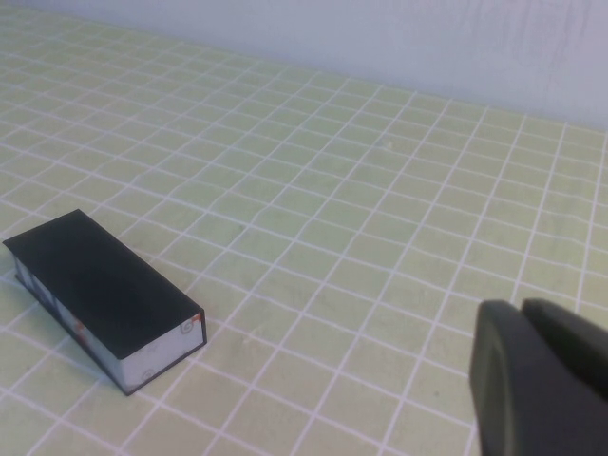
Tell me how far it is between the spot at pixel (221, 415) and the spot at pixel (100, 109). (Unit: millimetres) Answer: 481mm
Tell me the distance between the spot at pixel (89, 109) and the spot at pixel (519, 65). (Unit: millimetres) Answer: 533mm
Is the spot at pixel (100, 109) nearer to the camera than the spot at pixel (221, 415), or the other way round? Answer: the spot at pixel (221, 415)
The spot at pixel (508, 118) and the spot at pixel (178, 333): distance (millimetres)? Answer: 540mm
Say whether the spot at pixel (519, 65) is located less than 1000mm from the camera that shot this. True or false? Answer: true
